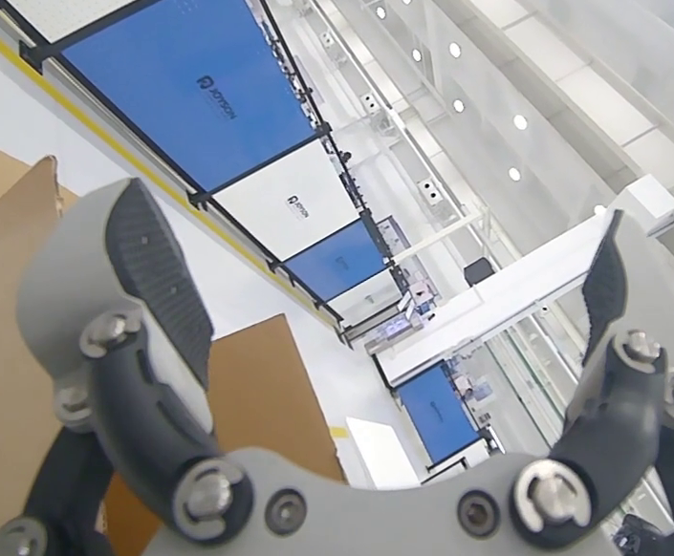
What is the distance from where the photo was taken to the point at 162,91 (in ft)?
8.704

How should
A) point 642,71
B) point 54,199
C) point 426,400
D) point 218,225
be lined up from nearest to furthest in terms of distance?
point 54,199, point 218,225, point 642,71, point 426,400

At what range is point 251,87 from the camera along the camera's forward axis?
111.62 inches

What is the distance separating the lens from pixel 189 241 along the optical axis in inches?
124.89

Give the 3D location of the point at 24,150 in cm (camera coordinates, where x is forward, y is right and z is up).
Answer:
(188.6, -128.6, 51.7)

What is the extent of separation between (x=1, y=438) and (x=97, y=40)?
263.3 cm

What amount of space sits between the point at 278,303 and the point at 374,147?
13.254 ft

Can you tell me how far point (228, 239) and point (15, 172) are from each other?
3621 millimetres

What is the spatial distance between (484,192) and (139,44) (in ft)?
20.067

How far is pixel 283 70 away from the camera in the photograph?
9.195 ft

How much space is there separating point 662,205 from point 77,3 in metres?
5.523

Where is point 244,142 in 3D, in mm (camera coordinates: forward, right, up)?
(3245, -669, 968)

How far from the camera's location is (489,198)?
288.14 inches

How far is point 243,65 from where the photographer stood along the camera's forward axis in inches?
105.18

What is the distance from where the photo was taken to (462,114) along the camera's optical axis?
7465mm

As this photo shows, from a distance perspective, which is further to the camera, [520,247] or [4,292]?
[520,247]

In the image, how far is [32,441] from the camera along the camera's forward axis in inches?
9.17

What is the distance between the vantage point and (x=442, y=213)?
7.331 metres

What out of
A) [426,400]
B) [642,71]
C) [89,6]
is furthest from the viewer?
[426,400]

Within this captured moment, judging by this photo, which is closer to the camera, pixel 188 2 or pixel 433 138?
pixel 188 2

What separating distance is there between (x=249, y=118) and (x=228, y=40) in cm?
63.5

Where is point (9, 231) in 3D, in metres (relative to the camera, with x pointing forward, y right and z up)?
(0.275, -0.190, 0.027)

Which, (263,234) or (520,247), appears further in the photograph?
(520,247)
